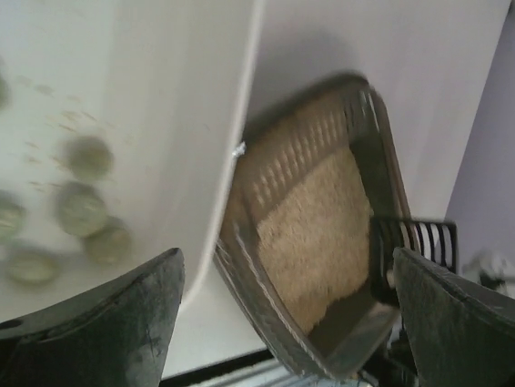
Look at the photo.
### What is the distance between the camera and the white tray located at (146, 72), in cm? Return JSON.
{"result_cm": 28.7}

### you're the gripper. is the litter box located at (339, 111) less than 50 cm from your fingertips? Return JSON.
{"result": true}

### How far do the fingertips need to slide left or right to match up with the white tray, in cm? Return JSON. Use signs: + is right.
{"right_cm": -11.7}

